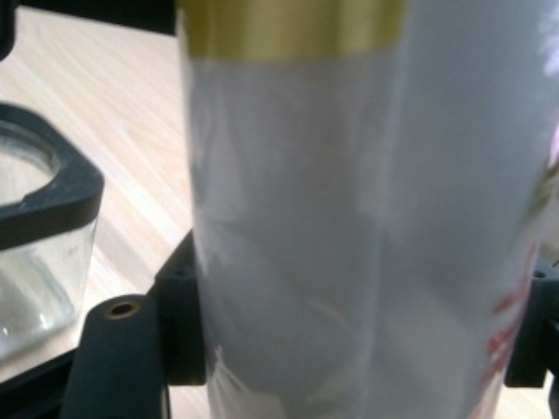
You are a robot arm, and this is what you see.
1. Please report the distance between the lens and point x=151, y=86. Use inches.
17.6 in
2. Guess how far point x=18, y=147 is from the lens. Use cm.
16.1 cm
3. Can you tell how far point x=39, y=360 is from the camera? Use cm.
17.5 cm
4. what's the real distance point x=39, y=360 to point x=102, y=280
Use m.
0.053 m
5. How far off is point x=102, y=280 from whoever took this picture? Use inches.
8.6 in
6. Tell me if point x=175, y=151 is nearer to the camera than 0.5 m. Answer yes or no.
yes
